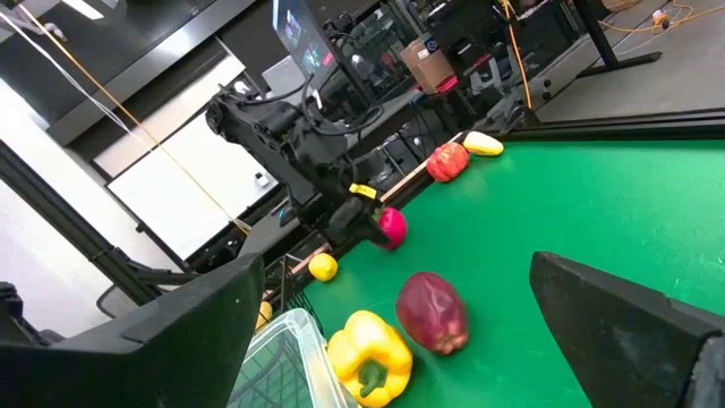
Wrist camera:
1. Which one is less deep in the scene, point (111, 64) or point (612, 309)?
point (612, 309)
2. Measured from the camera, is point (390, 360) farther than point (26, 48)? Yes or no?
no
3. Give me the range from the camera to point (317, 210). Report lengths in cm.
72.2
4. quick q: point (629, 110) farther from cam than point (428, 288)? Yes or no?
yes
5. Roughly how far is point (612, 309) from point (428, 288) in the actual scene, in cm?
27.5
